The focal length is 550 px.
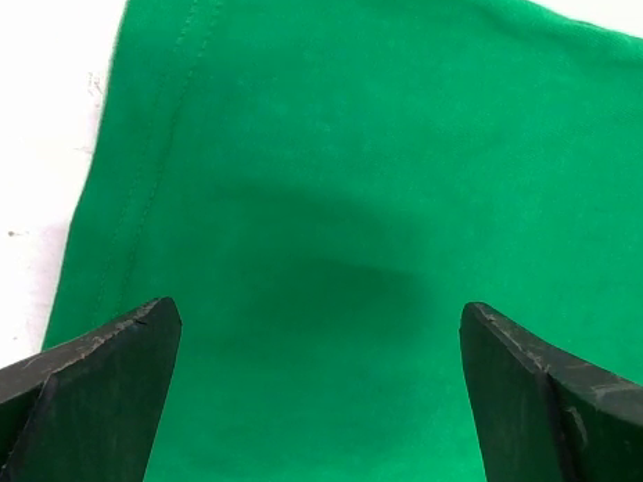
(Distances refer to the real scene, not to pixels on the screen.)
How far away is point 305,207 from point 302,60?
4.4 cm

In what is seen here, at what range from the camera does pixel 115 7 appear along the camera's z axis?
0.16 metres

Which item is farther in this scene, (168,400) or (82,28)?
(168,400)

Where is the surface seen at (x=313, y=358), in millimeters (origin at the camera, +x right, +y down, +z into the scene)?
(-2, 39, 181)

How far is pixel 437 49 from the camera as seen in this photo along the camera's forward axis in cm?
16.6

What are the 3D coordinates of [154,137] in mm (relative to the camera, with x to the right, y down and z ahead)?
(-50, -31, 164)

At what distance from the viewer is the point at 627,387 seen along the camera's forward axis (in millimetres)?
85

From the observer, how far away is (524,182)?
0.18m

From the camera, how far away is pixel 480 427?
12.8cm

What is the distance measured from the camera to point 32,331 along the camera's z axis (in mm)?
172

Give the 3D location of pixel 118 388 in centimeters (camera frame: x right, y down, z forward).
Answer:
(-4.2, 3.0, 11.2)

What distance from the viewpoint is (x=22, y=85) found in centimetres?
15.9

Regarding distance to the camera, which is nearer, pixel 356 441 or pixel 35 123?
pixel 35 123

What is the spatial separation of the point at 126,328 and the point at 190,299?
56 mm

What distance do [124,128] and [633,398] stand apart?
0.480 feet

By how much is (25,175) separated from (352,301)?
4.21 inches

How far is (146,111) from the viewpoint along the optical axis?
0.16 metres

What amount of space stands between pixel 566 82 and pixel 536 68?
0.43 inches

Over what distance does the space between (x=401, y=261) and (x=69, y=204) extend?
0.342ft

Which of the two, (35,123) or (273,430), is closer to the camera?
(35,123)

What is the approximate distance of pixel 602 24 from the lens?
168mm
